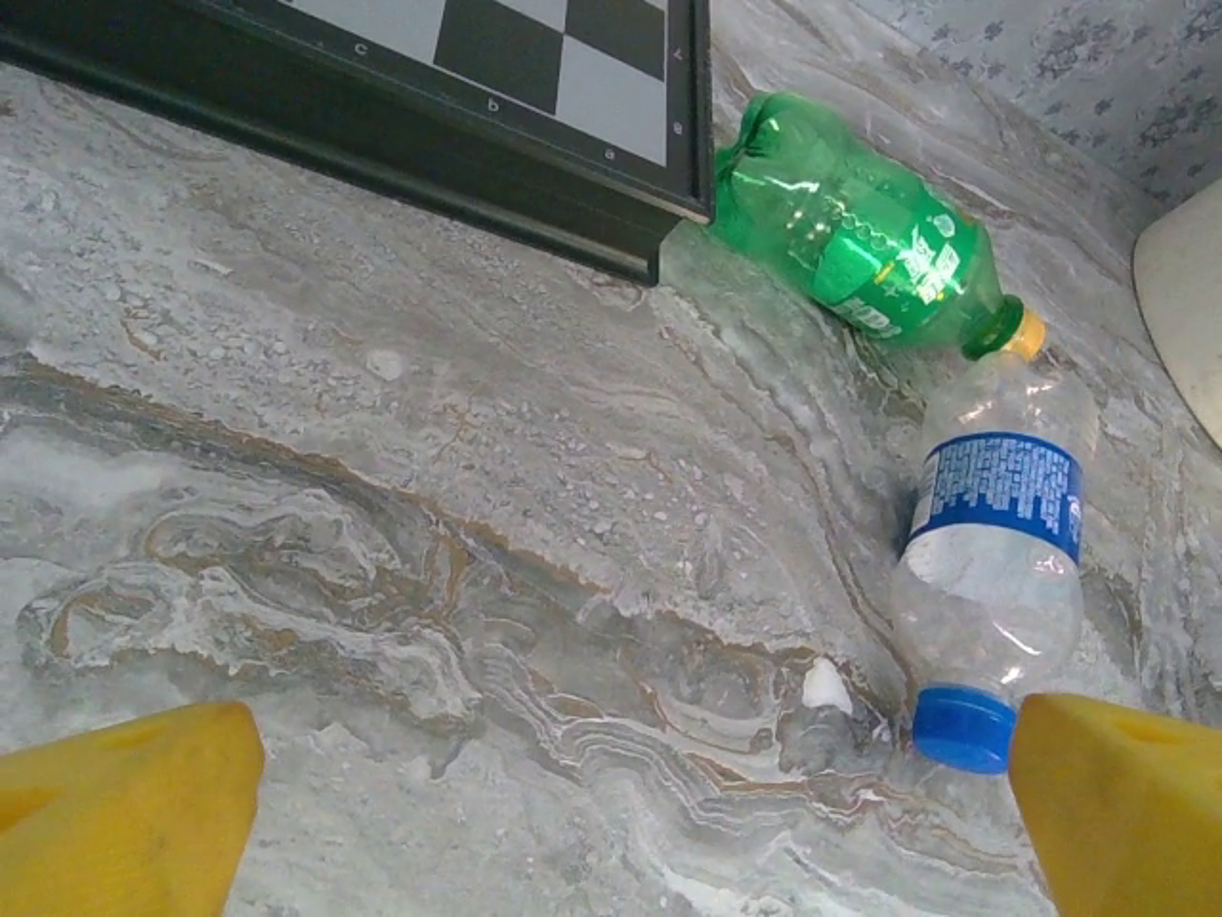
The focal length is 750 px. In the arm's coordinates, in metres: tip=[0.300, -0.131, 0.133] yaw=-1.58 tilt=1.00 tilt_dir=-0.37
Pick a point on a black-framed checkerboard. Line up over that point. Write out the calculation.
Black-framed checkerboard: at (497, 77)
Going straight down, the gripper lands at: (404, 782)
Gap right in the picture ≈ -0.010 m (measured parallel to the ground, though from here the point appears right of the landing spot)
Gap up in the picture ≈ 0.198 m
Picture right, in the arm's axes = (cos(yaw), sin(yaw)) = (cos(-1.58), sin(-1.58)) = (-0.009, -1.000)
Picture up, in the arm's axes = (-sin(yaw), cos(yaw)) = (1.000, -0.009)
Move = gap right × picture right + gap up × picture up = -0.010 × (-0.009, -1.000) + 0.198 × (1.000, -0.009) = (0.198, 0.008) m
Goal = tip + move = (0.300, -0.131) + (0.198, 0.008) = (0.498, -0.123) m
Distance to move = √(0.198² + 0.008²) = 0.198 m
Lined up before moving (within 0.02 m)? 0.198 ≥ 0.02, so no
